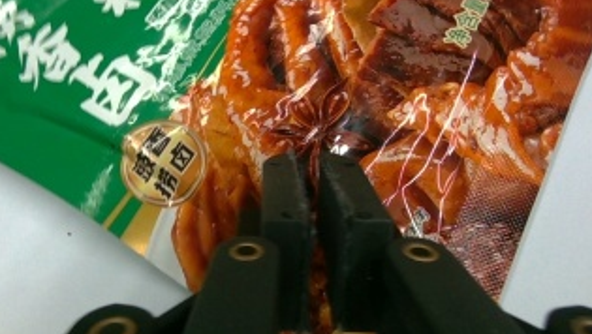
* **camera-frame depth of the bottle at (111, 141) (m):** Not in the image.
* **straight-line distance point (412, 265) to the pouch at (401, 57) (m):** 0.08
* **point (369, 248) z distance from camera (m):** 0.07
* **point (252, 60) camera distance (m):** 0.13
